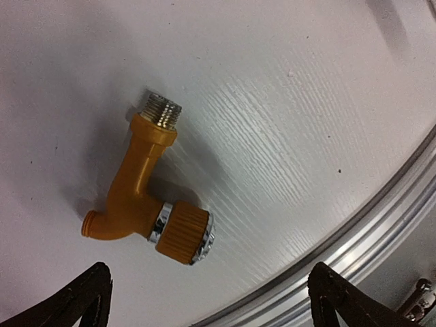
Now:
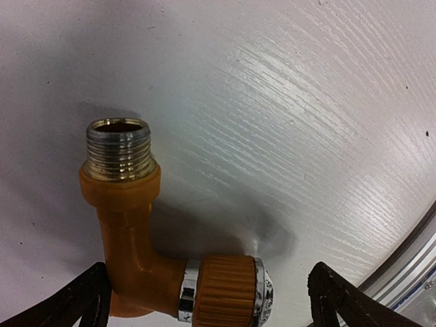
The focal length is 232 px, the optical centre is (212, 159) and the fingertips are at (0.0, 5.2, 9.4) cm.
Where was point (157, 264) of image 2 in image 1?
[146, 193]
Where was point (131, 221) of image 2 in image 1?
[152, 153]
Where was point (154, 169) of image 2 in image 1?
[175, 131]
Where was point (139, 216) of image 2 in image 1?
[156, 152]
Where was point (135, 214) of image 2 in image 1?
[156, 150]
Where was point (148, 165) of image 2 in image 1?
[173, 127]
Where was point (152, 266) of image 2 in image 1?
[144, 193]
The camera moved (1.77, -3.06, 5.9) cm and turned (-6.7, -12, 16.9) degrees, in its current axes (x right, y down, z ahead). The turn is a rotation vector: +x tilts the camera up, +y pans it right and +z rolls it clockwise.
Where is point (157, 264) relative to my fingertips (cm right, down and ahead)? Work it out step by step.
Same point in image 1: (146, 193)
Lens distortion: too large to triangulate
Depth by eye ≈ 8.7 cm
Right of the camera ≈ -2.2 cm
Down from the camera ≈ 4.3 cm
Offset = (right, down, depth) − fingertips = (-2.2, 4.3, 8.7) − (0.0, 5.2, 9.4) = (-2.2, -0.9, -0.7) cm
Between the fingers? maybe
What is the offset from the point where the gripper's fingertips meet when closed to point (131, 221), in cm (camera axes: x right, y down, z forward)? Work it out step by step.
Same point in image 1: (152, 153)
Lens distortion: small
Without the rotation = (152, 153) rotated by (6.7, 12, -16.9) degrees = (198, 137)
Disparity in y = 137 − 221 = -84 px
Pixels from centre = 137 − 159 = -22 px
Depth = (focal length × move down − pixels from centre × move ahead) / disparity = (232 × (-3.06) − (-22) × 5.9) / (-84) = (-709.92 − (-129.8)) / (-84) = -580.12 / (-84) = 6.9 cm
Right of the camera ≈ -2.6 cm
Down from the camera ≈ 2.0 cm
Offset = (right, down, depth) − fingertips = (-2.6, 2.0, 6.9) − (0.0, 5.2, 9.4) = (-2.6, -3.2, -2.5) cm
Between the fingers? no
